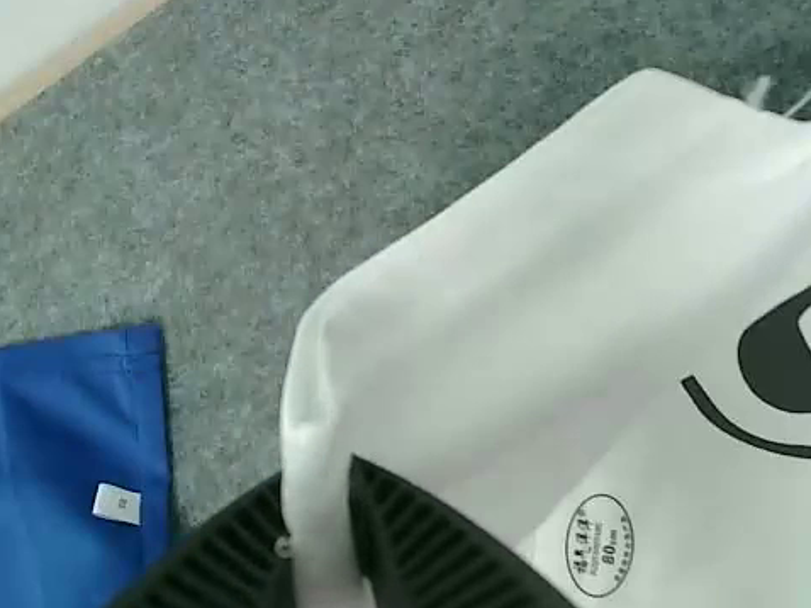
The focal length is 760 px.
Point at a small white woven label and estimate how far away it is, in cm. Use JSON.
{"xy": [116, 503], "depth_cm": 28.7}
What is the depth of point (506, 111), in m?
0.298
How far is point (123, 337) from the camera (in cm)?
31.6
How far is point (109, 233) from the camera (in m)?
0.329
